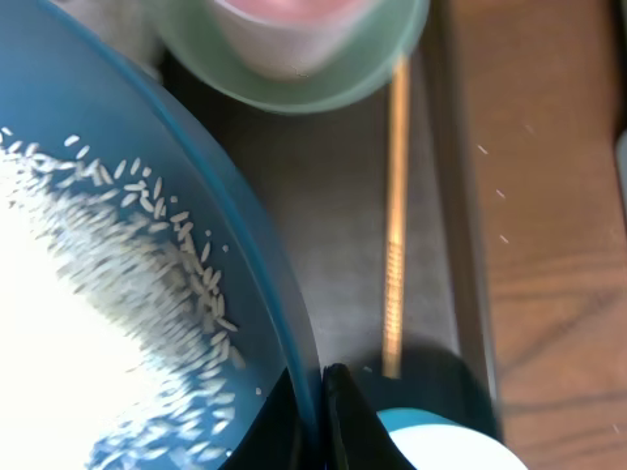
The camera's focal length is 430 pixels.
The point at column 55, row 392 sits 15 cm from the camera.
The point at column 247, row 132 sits 22 cm from the camera.
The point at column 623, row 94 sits 25 cm from the camera.
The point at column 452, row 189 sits 23 cm from the camera.
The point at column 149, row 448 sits 14 cm from the camera.
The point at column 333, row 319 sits 23 cm from the camera.
